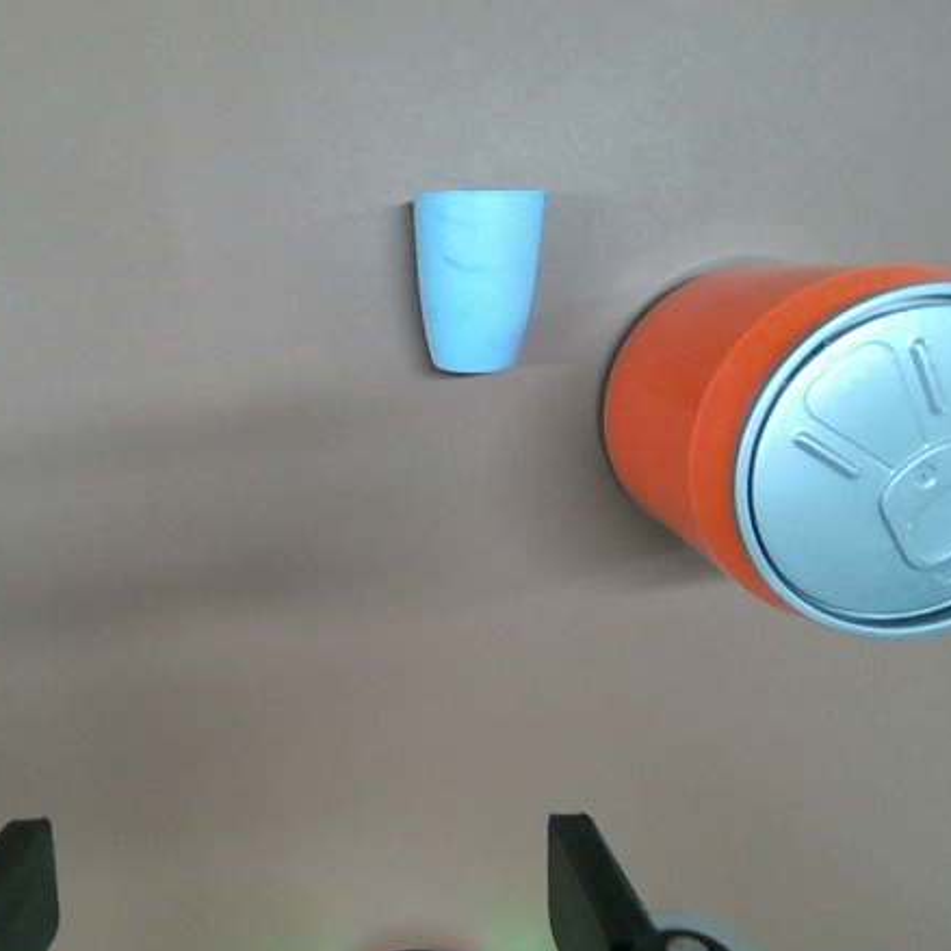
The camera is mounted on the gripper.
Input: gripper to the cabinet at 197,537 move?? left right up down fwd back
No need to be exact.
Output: I can't find the cabinet in this picture.
Input: Left or right: where is the cup at 479,280 relative to the jaws?
Output: Right for the cup at 479,280.
